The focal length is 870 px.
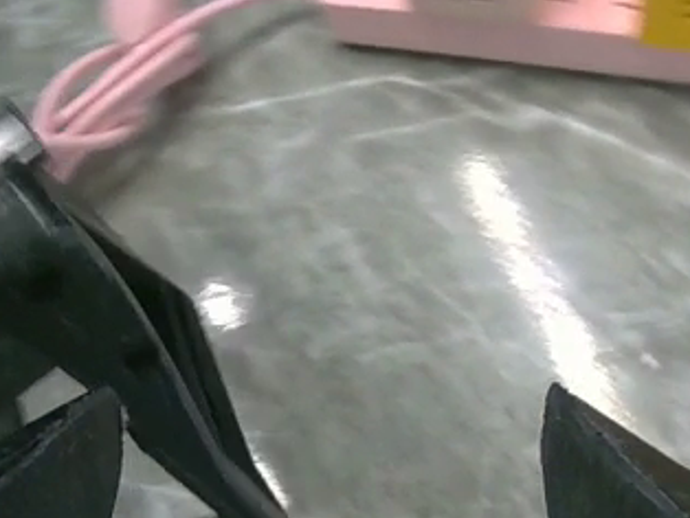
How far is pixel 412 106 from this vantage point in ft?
1.321

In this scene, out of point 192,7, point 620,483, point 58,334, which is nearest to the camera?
point 620,483

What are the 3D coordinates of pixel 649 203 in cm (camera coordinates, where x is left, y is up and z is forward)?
(-12.6, 2.3, 35.6)

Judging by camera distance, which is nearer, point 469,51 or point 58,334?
point 58,334

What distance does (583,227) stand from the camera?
0.359 m

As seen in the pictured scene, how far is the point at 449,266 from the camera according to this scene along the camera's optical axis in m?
0.367

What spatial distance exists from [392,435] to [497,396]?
4.5 cm

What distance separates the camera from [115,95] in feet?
1.306

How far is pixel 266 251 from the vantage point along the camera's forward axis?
392 millimetres

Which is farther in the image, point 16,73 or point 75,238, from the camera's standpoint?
point 16,73

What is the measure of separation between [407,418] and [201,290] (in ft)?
0.371

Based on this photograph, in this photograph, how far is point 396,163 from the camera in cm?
39.3

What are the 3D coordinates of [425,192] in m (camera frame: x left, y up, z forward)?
(-0.036, 0.029, 0.384)

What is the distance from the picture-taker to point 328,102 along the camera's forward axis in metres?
0.415

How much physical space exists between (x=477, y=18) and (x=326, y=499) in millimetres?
208

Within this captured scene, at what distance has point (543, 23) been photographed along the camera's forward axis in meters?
0.363

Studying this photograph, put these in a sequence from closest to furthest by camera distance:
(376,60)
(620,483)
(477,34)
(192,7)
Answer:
(620,483), (477,34), (376,60), (192,7)

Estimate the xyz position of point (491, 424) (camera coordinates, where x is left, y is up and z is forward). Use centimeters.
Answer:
(-5.8, -6.5, 33.6)

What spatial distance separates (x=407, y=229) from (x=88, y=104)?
159mm

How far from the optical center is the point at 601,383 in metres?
0.332

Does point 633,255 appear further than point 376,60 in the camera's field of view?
No

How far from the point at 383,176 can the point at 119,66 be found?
0.433 feet

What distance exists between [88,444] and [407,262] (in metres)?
0.252
